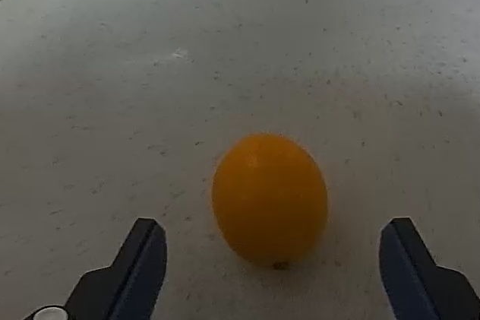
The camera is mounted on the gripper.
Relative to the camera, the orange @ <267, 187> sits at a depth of 0.120 m.
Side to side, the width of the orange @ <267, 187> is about 0.031 m.
